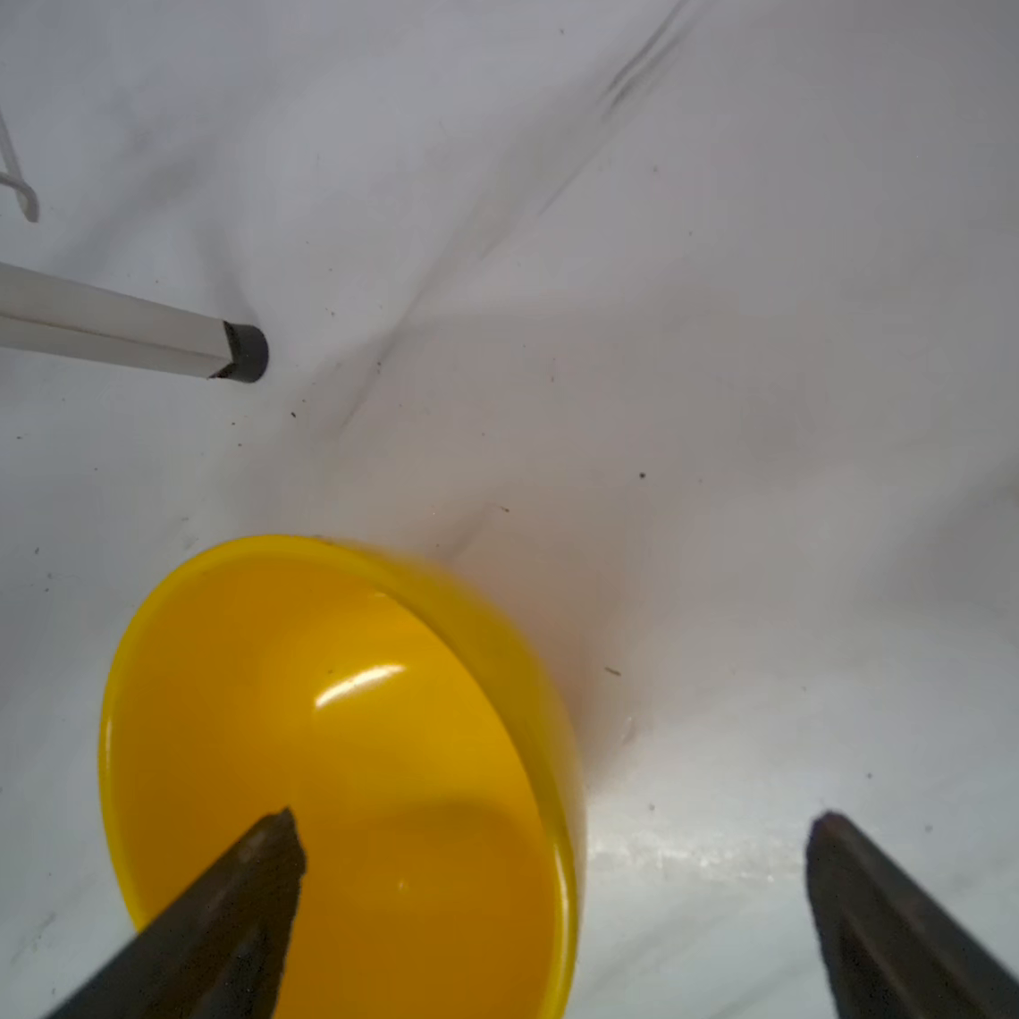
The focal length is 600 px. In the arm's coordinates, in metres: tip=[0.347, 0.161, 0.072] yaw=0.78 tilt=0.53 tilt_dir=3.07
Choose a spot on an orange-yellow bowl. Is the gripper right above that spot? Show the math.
Orange-yellow bowl: at (445, 802)
Going straight down, the gripper lands at: (625, 704)
Offset right in the picture ≈ -0.046 m
Offset up in the picture ≈ -0.028 m
Picture right, in the arm's axes = (cos(yaw), sin(yaw)) = (cos(0.78), sin(0.78)) = (0.711, 0.703)
Picture up, in the arm's axes = (-sin(yaw), cos(yaw)) = (-0.703, 0.711)
Move = offset right × picture right + offset up × picture up = -0.046 × (0.711, 0.703) + (-0.028) × (-0.703, 0.711) = (-0.013, -0.052) m
New position = tip + move = (0.347, 0.161) + (-0.013, -0.052) = (0.334, 0.109) m
Length of the move = √((-0.013)² + (-0.052)²) = 0.054 m
Lined up (within 0.02 m)? 0.054 ≥ 0.02, so no
